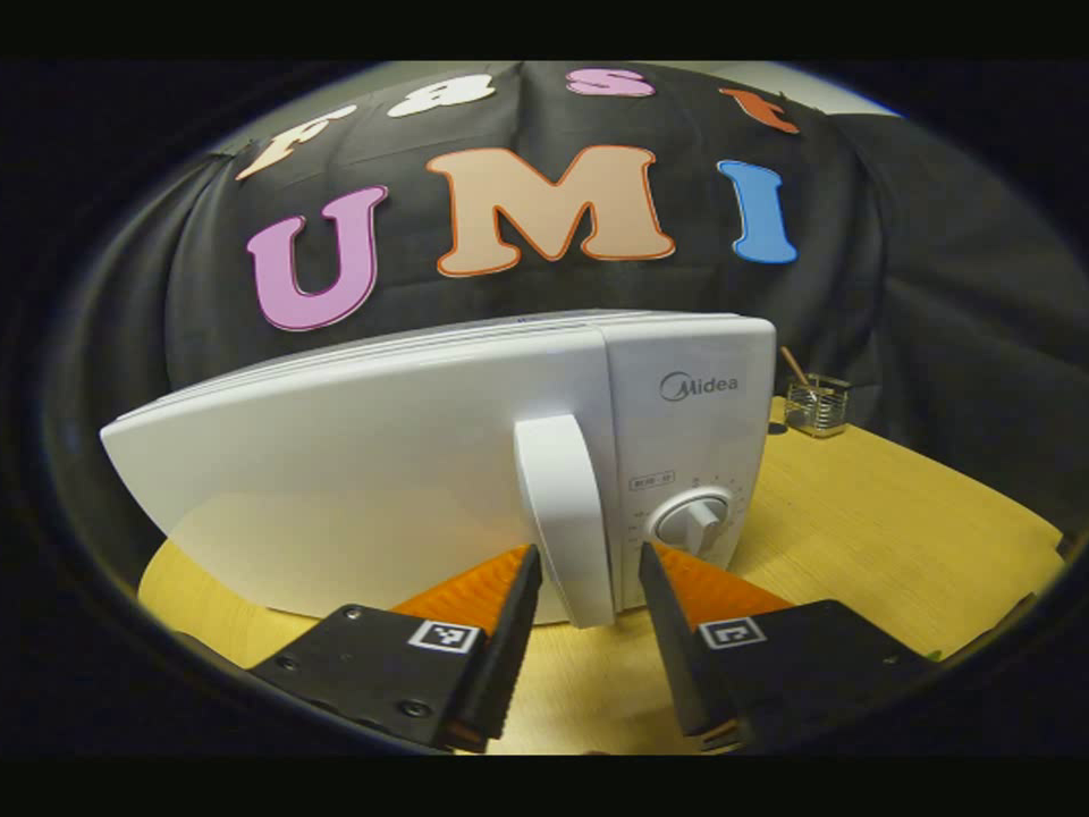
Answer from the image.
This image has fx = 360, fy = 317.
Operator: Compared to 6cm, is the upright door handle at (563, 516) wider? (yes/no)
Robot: no
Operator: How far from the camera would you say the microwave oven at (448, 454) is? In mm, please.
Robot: 128
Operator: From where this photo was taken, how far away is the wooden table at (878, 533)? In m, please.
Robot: 0.244
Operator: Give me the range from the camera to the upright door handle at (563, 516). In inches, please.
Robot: 4.5
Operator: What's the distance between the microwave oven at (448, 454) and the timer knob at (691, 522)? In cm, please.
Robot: 11.1
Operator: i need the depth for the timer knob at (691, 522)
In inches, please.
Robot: 6.1
